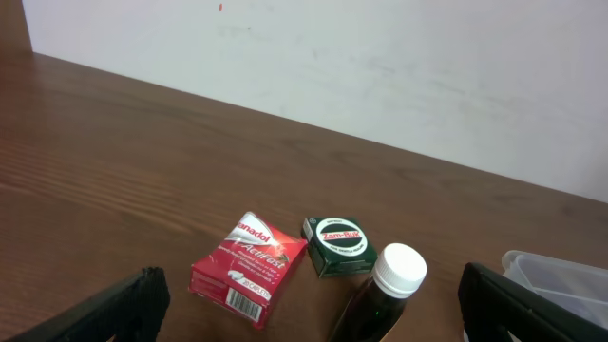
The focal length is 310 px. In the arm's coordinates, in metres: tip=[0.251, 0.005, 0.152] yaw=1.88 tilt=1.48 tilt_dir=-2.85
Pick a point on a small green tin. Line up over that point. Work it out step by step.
Small green tin: pixel (338, 244)
Going straight down, the gripper lands: below the picture
Gap right in the picture: about 0.073 m
Gap up in the picture: about 0.174 m
Picture right, in the arm's axes = (cos(yaw), sin(yaw)) = (cos(1.88), sin(1.88)) = (-0.304, 0.953)
Picture up, in the arm's axes = (-sin(yaw), cos(yaw)) = (-0.953, -0.304)
Move = gap right * picture right + gap up * picture up = 0.073 * (-0.304, 0.953) + 0.174 * (-0.953, -0.304) = (-0.188, 0.017) m
Goal = tip + move = (0.251, 0.005) + (-0.188, 0.017) = (0.063, 0.022) m
Length of the move = sqrt((-0.188)^2 + 0.017^2) = 0.189 m
Lined up already (within 0.02 m)? 0.189 >= 0.02, so no
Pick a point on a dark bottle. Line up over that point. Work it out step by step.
Dark bottle: pixel (386, 291)
Going straight down, the gripper lands: below the picture
Gap right in the picture: about 0.072 m
Gap up in the picture: about 0.063 m
Picture right, in the arm's axes = (cos(yaw), sin(yaw)) = (cos(1.88), sin(1.88)) = (-0.304, 0.953)
Picture up, in the arm's axes = (-sin(yaw), cos(yaw)) = (-0.953, -0.304)
Move = gap right * picture right + gap up * picture up = 0.072 * (-0.304, 0.953) + 0.063 * (-0.953, -0.304) = (-0.082, 0.049) m
Goal = tip + move = (0.251, 0.005) + (-0.082, 0.049) = (0.169, 0.054) m
Length of the move = sqrt((-0.082)^2 + 0.049^2) = 0.096 m
Lined up already (within 0.02 m)? 0.096 >= 0.02, so no
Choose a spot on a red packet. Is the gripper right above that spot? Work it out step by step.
Red packet: pixel (249, 269)
Going straight down, the gripper lands: below the picture
Gap right in the picture: about -0.013 m
Gap up in the picture: about 0.112 m
Picture right, in the arm's axes = (cos(yaw), sin(yaw)) = (cos(1.88), sin(1.88)) = (-0.304, 0.953)
Picture up, in the arm's axes = (-sin(yaw), cos(yaw)) = (-0.953, -0.304)
Move = gap right * picture right + gap up * picture up = -0.013 * (-0.304, 0.953) + 0.112 * (-0.953, -0.304) = (-0.103, -0.046) m
Goal = tip + move = (0.251, 0.005) + (-0.103, -0.046) = (0.148, -0.041) m
Length of the move = sqrt((-0.103)^2 + (-0.046)^2) = 0.113 m
Lined up (within 0.02 m)? 0.113 >= 0.02, so no
